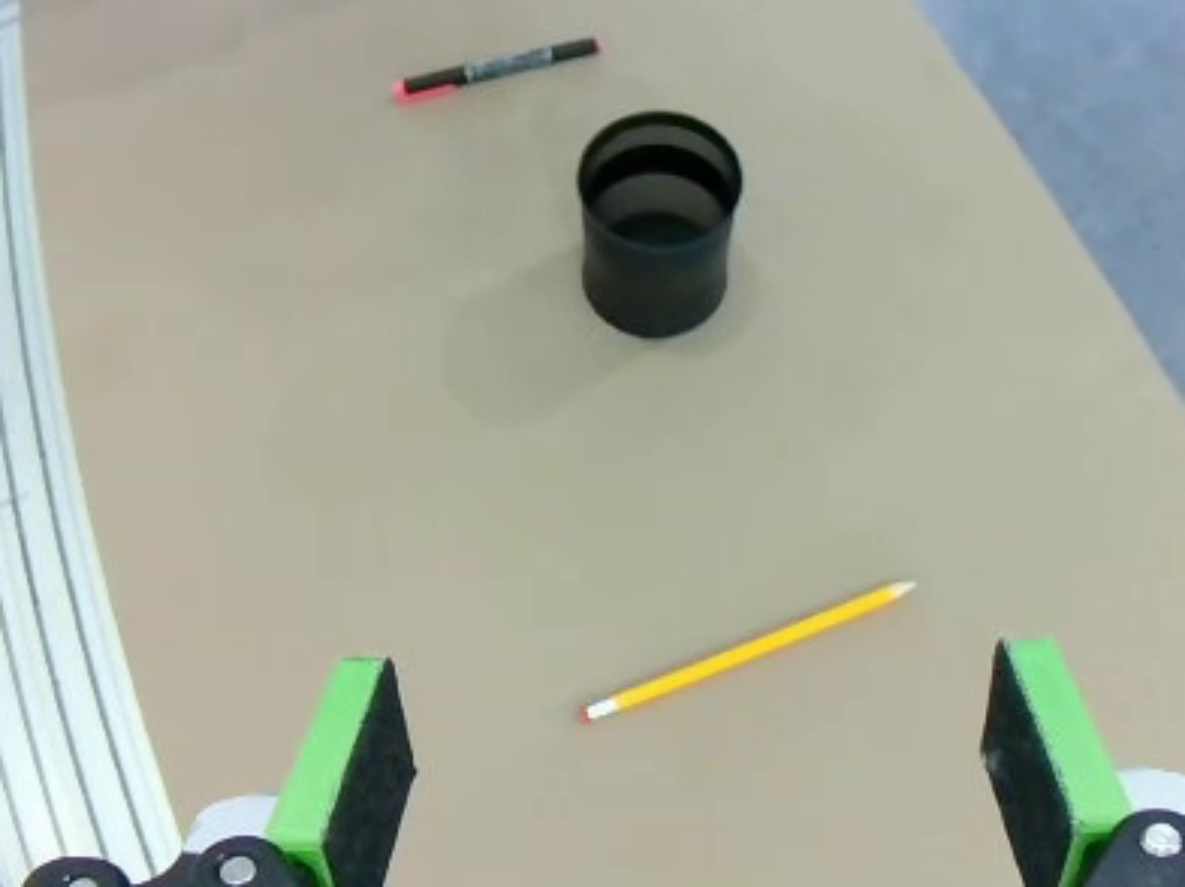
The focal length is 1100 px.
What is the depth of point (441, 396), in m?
0.59
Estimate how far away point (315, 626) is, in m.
0.53
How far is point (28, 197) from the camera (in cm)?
77.8
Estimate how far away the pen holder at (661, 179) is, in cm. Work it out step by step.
Actual size ≈ 12.0 cm
Edge pixels: (658, 113), (658, 336)
Size in pixels = 336 − 113 = 223 px
Distance from the camera = focal length × actual size ÷ size in pixels = 1100 × 12.0 ÷ 223 = 59.2 cm
